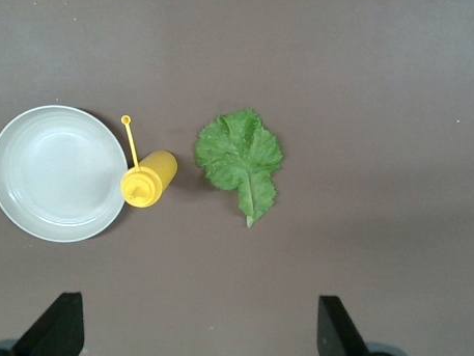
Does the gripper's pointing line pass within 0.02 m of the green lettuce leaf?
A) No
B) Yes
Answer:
A
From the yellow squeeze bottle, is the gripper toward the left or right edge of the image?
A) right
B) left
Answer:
A
